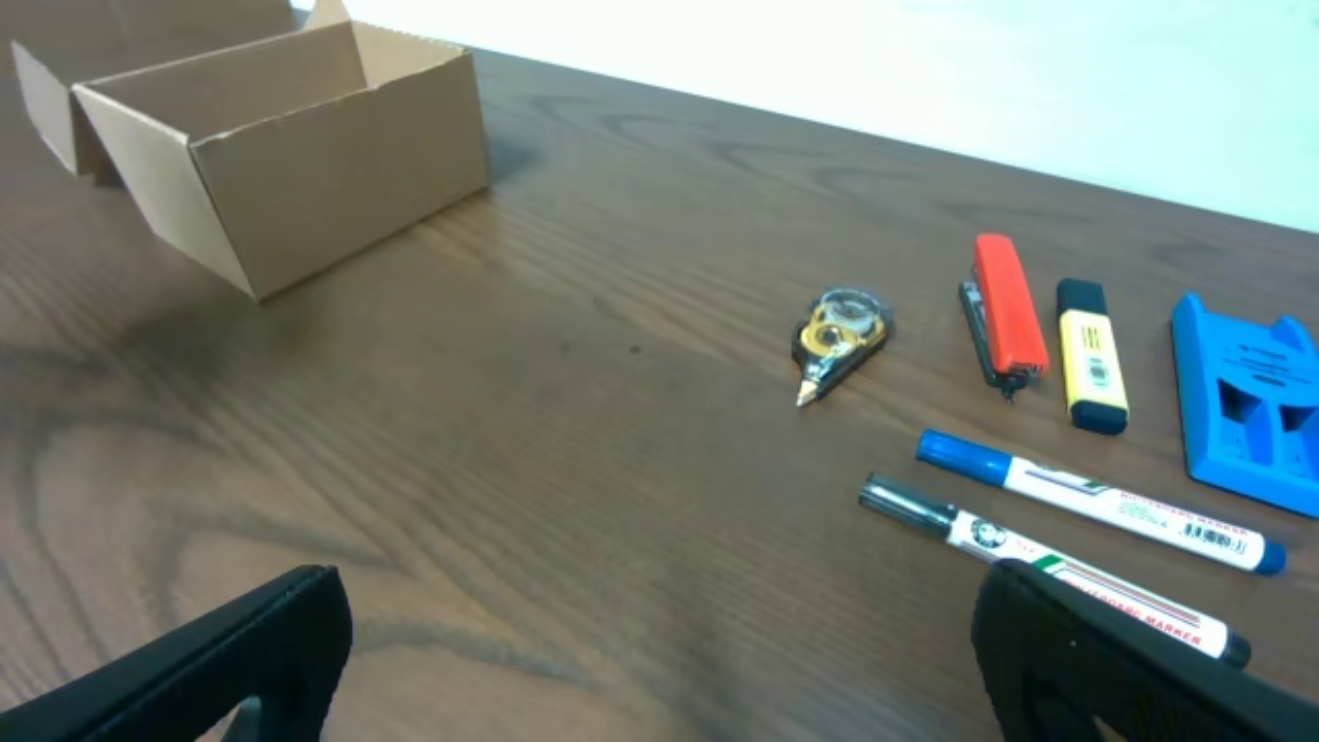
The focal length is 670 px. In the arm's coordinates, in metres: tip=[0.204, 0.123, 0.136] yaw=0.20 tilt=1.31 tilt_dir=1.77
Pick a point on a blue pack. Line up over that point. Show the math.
Blue pack: pixel (1247, 363)
Going straight down, the gripper lands: below the picture
Gap right in the picture ~ 0.287 m
Gap up in the picture ~ 0.200 m
Picture right, in the arm's axes = (cos(yaw), sin(yaw)) = (cos(0.20), sin(0.20)) = (0.980, 0.199)
Picture up, in the arm's axes = (-sin(yaw), cos(yaw)) = (-0.199, 0.980)
Move = gap right * picture right + gap up * picture up = 0.287 * (0.980, 0.199) + 0.200 * (-0.199, 0.980) = (0.241, 0.253) m
Target = tip + move = (0.204, 0.123) + (0.241, 0.253) = (0.445, 0.376) m
Length of the move = sqrt(0.241**2 + 0.253**2) = 0.349 m
Lined up before moving (within 0.02 m)? 0.349 >= 0.02, so no
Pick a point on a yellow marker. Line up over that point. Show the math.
Yellow marker: pixel (1097, 394)
Going straight down, the gripper lands: below the picture
Gap right in the picture ~ 0.214 m
Gap up in the picture ~ 0.191 m
Picture right, in the arm's axes = (cos(yaw), sin(yaw)) = (cos(0.20), sin(0.20)) = (0.980, 0.199)
Picture up, in the arm's axes = (-sin(yaw), cos(yaw)) = (-0.199, 0.980)
Move = gap right * picture right + gap up * picture up = 0.214 * (0.980, 0.199) + 0.191 * (-0.199, 0.980) = (0.172, 0.230) m
Target = tip + move = (0.204, 0.123) + (0.172, 0.230) = (0.376, 0.353) m
Length of the move = sqrt(0.172**2 + 0.230**2) = 0.287 m
Lined up before moving (within 0.02 m)? 0.287 >= 0.02, so no
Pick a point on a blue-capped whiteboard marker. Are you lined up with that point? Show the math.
Blue-capped whiteboard marker: pixel (1192, 532)
Going straight down, the gripper lands: below the picture
Gap right in the picture ~ 0.216 m
Gap up in the picture ~ 0.113 m
Picture right, in the arm's axes = (cos(yaw), sin(yaw)) = (cos(0.20), sin(0.20)) = (0.980, 0.199)
Picture up, in the arm's axes = (-sin(yaw), cos(yaw)) = (-0.199, 0.980)
Move = gap right * picture right + gap up * picture up = 0.216 * (0.980, 0.199) + 0.113 * (-0.199, 0.980) = (0.189, 0.154) m
Target = tip + move = (0.204, 0.123) + (0.189, 0.154) = (0.393, 0.277) m
Length of the move = sqrt(0.189**2 + 0.154**2) = 0.244 m
Lined up (within 0.02 m)? 0.244 >= 0.02, so no
